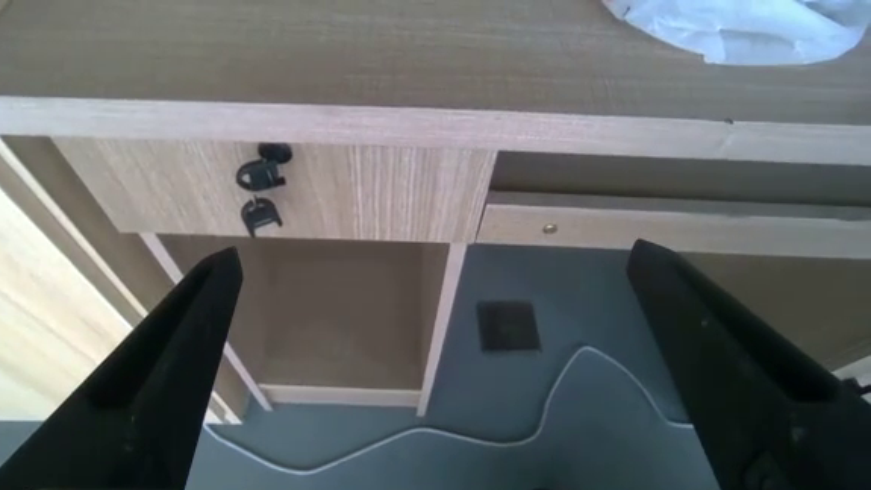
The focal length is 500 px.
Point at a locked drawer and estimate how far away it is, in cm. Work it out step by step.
Position in the image: (361, 191)
Opposite edges: (87, 184), (485, 196)
Apparent size = √((485 - 87)² + (196 - 184)²) = 398 px
Physical size ≈ 29.0 cm
Distance from the camera = focal length × physical size / apparent size = 500 × 29.0 / 398 = 36.4 cm
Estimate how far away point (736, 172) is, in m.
0.375
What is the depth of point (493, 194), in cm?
38.5
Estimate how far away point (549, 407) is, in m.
0.947
